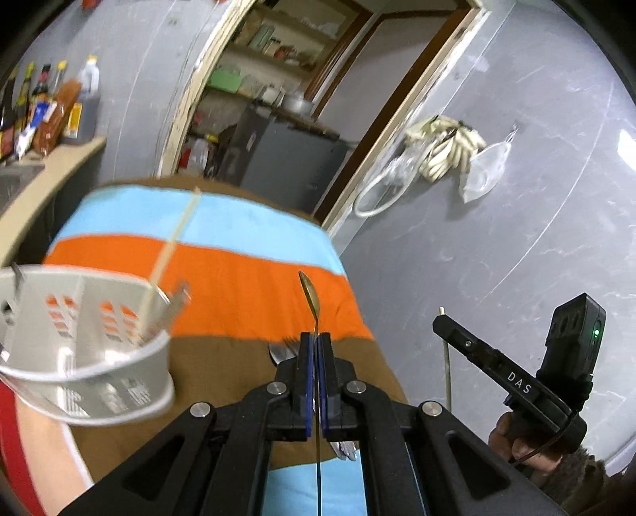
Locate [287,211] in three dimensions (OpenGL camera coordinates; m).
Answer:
(-0.062, 0.155, -0.564)

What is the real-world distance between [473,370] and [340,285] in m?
0.538

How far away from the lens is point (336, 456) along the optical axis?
0.218 meters

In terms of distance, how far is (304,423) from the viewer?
6.5 cm

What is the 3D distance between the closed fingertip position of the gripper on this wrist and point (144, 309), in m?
0.113

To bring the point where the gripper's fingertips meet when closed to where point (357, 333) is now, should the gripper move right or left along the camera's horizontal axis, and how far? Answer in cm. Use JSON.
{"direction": "right", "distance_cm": 7.3}

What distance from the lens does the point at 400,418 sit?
0.064 meters

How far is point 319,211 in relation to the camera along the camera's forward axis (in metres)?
1.122

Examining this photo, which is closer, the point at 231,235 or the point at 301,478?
the point at 301,478

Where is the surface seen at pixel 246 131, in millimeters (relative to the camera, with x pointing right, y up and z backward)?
(-371, 797, -1133)

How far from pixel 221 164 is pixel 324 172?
74.4cm

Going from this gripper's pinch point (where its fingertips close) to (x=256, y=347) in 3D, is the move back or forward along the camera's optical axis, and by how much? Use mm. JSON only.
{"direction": "forward", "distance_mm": 151}

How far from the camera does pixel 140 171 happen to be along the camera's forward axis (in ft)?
1.869

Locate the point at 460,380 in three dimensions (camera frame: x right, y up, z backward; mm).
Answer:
(469, -332, -636)

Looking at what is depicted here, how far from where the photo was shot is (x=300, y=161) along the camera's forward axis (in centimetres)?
114.9

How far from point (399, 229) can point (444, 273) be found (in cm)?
26.3

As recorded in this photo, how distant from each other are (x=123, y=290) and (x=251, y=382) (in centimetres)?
16.9

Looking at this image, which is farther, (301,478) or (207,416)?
(301,478)

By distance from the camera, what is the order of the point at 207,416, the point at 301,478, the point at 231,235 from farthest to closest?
the point at 231,235, the point at 301,478, the point at 207,416

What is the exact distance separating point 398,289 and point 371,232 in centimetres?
28.9

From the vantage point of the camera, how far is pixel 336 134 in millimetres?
1208

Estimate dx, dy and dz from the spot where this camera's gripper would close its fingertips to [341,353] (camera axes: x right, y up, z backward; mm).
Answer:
(40, -78, -216)

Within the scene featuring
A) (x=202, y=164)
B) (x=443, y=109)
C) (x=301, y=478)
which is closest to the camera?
(x=301, y=478)

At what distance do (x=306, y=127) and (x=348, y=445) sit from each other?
1.291 meters

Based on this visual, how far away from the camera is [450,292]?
71.5 centimetres

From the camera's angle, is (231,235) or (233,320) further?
(231,235)

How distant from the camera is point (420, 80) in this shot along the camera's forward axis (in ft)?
2.155
